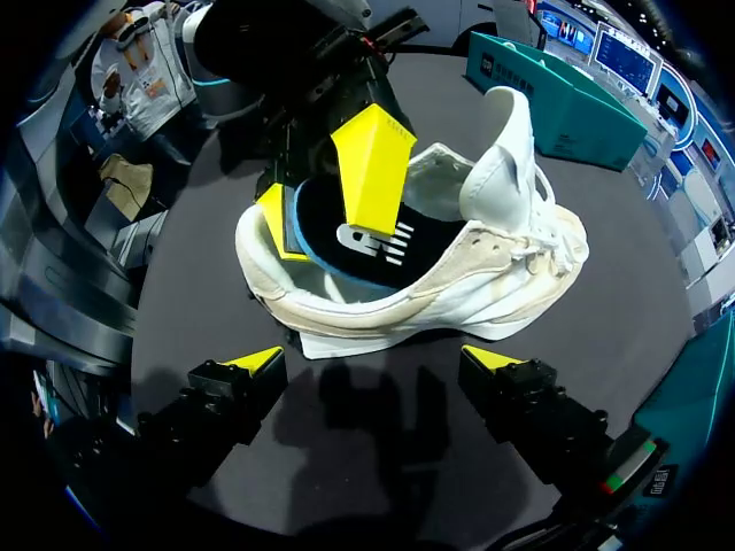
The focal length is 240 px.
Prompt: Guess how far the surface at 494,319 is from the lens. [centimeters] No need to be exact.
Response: Around 15 centimeters.

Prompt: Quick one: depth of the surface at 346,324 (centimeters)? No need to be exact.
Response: Around 12 centimeters.

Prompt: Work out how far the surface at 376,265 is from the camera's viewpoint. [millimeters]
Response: Around 110 millimeters.

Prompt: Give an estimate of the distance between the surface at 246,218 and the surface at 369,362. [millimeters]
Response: Around 139 millimeters.

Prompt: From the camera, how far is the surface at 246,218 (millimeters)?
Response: Around 103 millimeters.

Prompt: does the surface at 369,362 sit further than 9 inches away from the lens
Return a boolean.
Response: False

